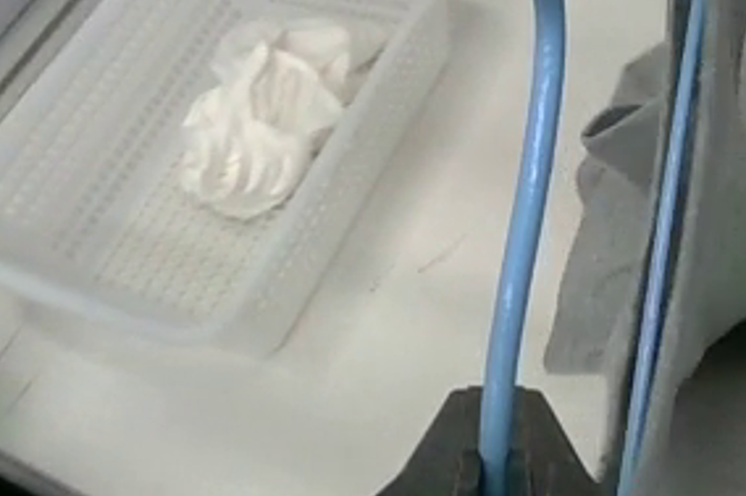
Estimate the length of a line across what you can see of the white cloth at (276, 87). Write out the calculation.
Real size ≈ 16.1 cm
Edges: (212, 212), (313, 18)
Apparent size = √((313 − 212)² + (212 − 18)²) = 219 px
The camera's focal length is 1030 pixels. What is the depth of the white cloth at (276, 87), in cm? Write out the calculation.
Distance = focal length × real size ÷ apparent size = 1030 × 16.1 ÷ 219 = 75.7 cm
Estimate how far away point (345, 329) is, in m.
0.681
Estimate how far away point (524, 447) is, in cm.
11.6
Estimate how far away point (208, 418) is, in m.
0.673
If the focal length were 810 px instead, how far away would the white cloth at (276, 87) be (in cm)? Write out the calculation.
Distance = focal length × real size ÷ apparent size = 810 × 16.1 ÷ 219 = 59.5 cm
